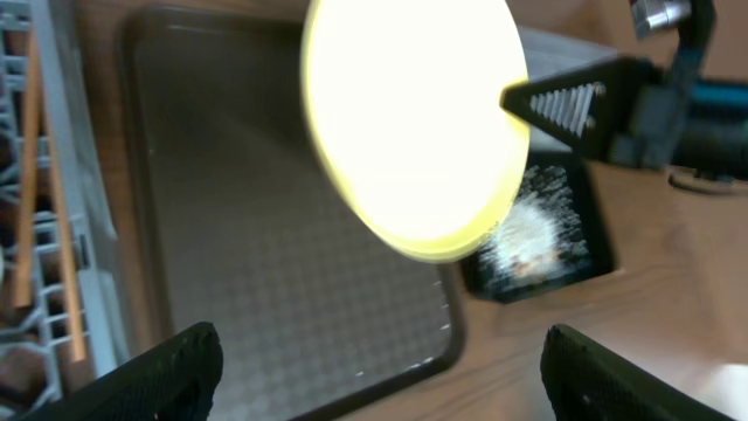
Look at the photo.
> If I'm the end effector, what's the offset to the yellow plate @ (411, 62) from my fingertips, in mm? Just the number. Count right and down and forward as positive.
(21, -52, 174)
